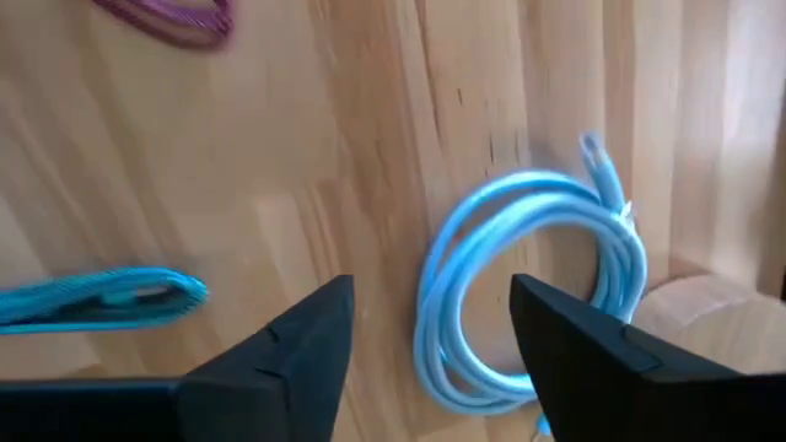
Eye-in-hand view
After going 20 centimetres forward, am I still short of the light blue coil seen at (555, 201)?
No.
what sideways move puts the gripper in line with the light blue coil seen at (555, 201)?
65 millimetres to the right.
